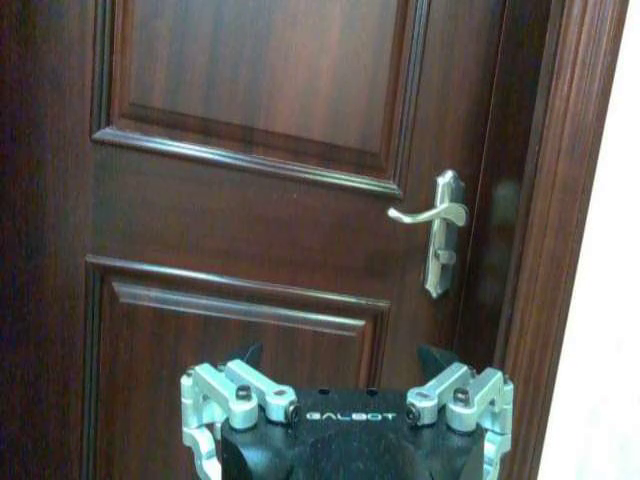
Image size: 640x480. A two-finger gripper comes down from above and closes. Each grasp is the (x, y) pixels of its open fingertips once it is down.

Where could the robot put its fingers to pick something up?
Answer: [[421, 229], [423, 196]]

